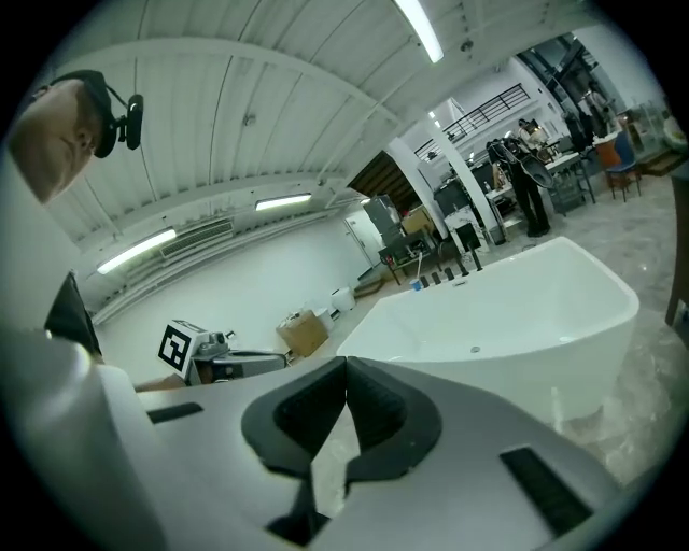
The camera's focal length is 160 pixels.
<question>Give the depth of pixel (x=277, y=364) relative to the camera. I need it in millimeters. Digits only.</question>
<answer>222</answer>
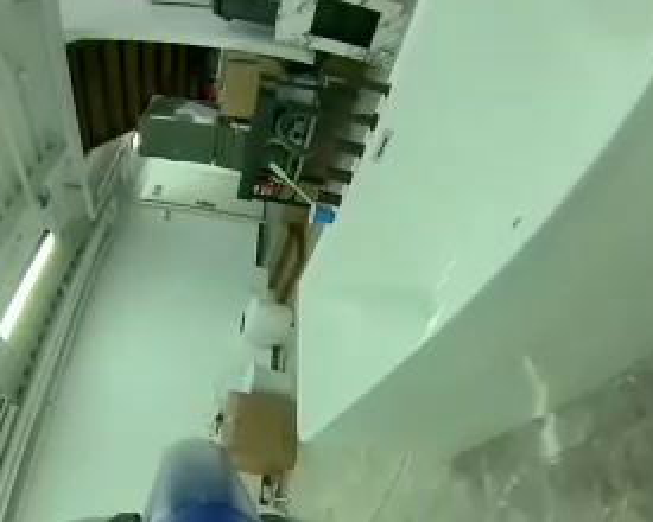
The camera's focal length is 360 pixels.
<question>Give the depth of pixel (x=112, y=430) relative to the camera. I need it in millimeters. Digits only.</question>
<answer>2838</answer>
